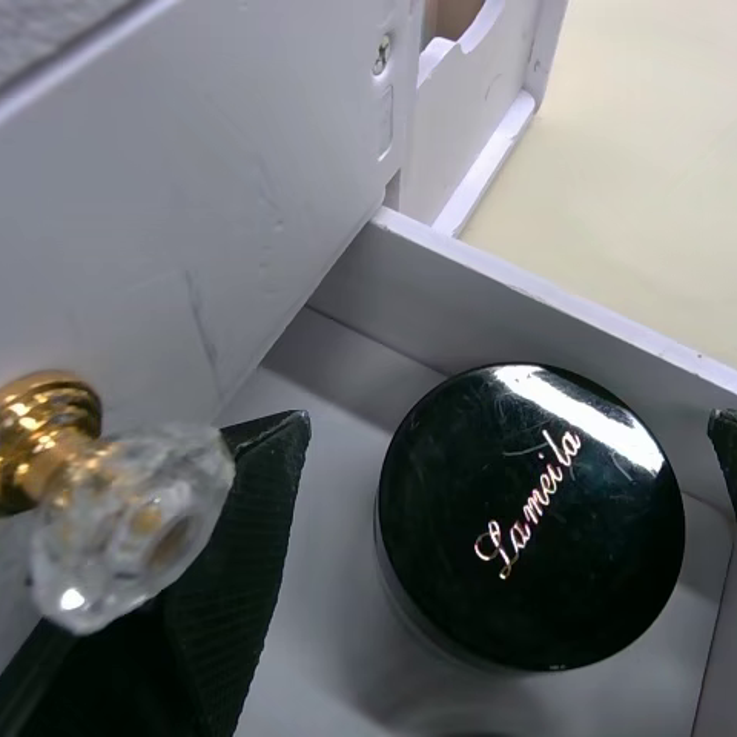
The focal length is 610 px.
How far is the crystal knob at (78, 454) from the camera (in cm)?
5.3
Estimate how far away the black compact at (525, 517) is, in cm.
9.1
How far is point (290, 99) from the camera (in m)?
0.07
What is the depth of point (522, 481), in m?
0.09
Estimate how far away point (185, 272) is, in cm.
6.7
